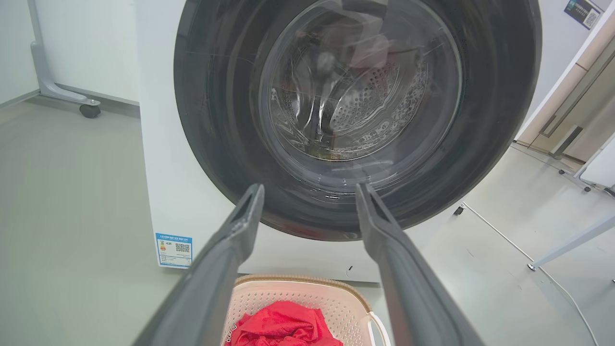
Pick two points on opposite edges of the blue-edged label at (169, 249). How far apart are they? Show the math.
Real size ≈ 7.2 cm
Edges: (157, 248), (192, 253)
Size in the image = √((192 - 157)² + (253 - 248)²) = 35 px
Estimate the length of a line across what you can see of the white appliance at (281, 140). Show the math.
Real size ≈ 56.5 cm
Edges: (143, 140), (510, 140)
Size in the image = 510 - 143 = 367 px
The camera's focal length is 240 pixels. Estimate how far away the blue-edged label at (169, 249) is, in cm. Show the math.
Distance = focal length × real size / size in the image = 240 × 7.2 / 35 = 49.4 cm
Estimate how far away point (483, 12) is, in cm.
25.6
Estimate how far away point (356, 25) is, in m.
0.294
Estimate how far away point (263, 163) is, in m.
0.376
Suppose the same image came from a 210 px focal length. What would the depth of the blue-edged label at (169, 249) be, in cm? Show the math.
Distance = focal length × real size / size in the image = 210 × 7.2 / 35 = 43.2 cm
